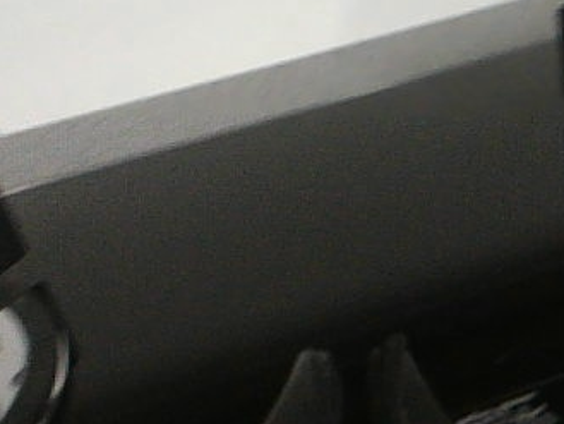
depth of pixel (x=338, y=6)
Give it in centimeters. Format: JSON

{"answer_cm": 56.9}

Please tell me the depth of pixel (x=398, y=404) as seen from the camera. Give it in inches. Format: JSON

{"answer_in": 3.8}

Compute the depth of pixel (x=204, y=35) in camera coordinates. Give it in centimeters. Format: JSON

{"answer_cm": 55.7}

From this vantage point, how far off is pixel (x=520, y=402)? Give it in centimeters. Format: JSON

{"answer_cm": 27.7}

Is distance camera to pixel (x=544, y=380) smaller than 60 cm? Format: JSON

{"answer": true}

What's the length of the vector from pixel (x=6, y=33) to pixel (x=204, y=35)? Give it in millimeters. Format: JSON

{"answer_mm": 120}

